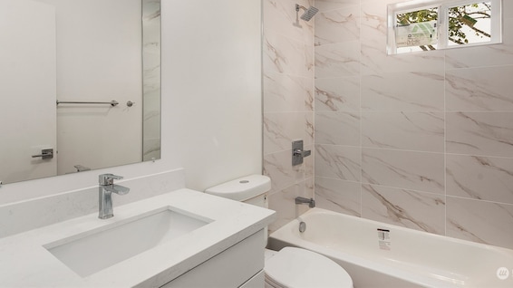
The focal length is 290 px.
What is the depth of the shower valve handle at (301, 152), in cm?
236.7
